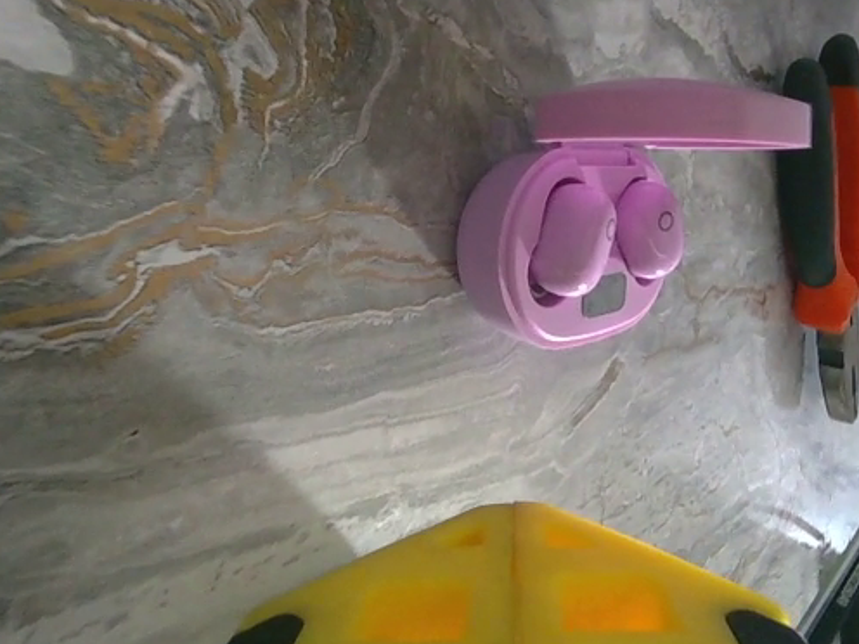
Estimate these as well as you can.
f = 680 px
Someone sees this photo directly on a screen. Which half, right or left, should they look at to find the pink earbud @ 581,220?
right
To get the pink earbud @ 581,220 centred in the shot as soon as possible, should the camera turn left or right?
right
